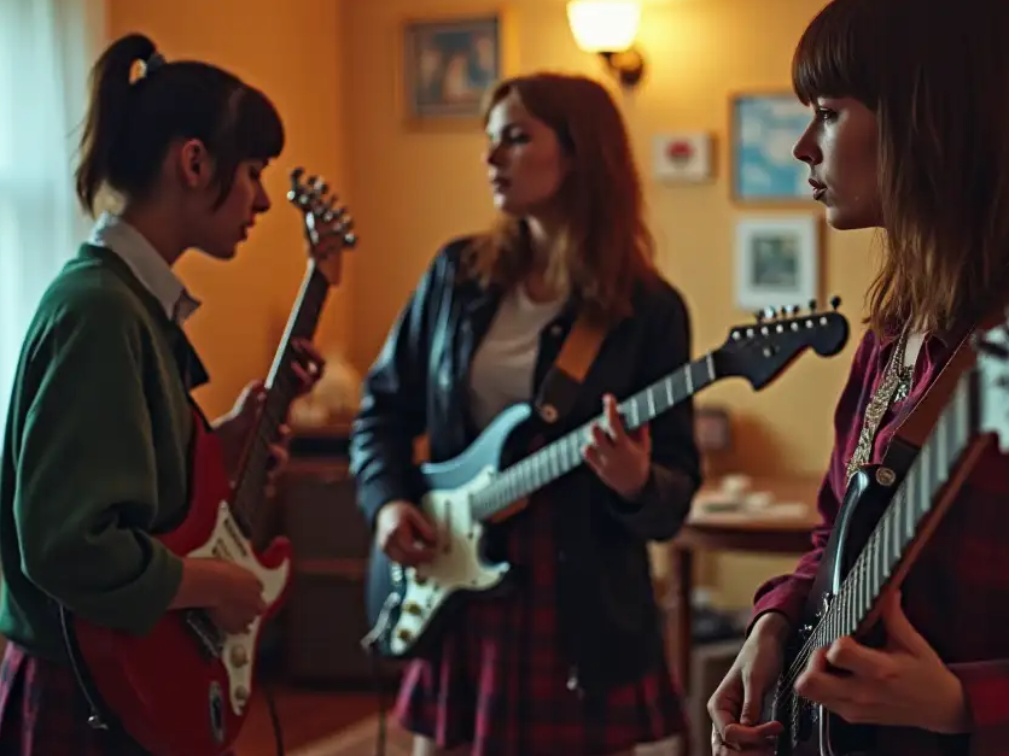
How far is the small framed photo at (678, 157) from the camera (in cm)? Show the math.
Endpoints: (651, 157), (714, 157)
Actual size ~ 19.2 cm
Apparent size = 714 - 651 = 63 px
Focal length ~ 1390 px
Distance = focal length * actual size / apparent size = 1390 * 19.2 / 63 = 423.6 cm
